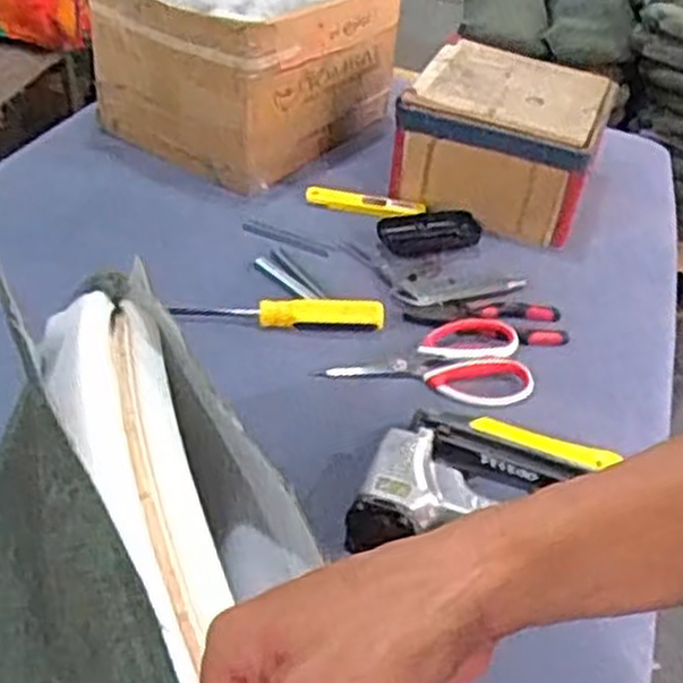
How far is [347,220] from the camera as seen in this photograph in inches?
39.69

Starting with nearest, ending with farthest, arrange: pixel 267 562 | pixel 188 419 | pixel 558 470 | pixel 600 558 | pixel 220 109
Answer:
pixel 600 558
pixel 267 562
pixel 188 419
pixel 558 470
pixel 220 109

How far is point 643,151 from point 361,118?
0.40 metres

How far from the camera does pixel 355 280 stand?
914 mm

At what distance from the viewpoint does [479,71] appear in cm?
105.3

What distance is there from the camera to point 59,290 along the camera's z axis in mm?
973

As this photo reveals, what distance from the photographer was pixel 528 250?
98.7 centimetres

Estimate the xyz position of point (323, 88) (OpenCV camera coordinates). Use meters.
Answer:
(-0.021, -0.296, 1.055)

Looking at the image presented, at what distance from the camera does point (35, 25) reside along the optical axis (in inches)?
86.91

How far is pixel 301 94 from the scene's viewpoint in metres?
1.03

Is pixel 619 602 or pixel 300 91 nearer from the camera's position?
pixel 619 602

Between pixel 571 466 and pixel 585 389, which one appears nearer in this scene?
pixel 571 466

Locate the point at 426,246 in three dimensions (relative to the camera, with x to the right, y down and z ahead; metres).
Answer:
(0.092, -0.103, 0.974)

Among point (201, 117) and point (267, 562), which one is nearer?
point (267, 562)

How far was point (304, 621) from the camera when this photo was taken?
292 millimetres

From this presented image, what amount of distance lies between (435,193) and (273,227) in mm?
183

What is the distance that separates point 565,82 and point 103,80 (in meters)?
0.55

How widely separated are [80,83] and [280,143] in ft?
5.06

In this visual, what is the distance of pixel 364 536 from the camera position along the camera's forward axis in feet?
2.07

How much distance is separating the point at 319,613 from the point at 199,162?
2.715 feet

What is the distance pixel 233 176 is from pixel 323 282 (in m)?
0.20

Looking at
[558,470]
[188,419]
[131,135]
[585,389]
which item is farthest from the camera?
[131,135]

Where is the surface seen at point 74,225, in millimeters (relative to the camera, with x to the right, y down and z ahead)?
(-291, -127, 1010)
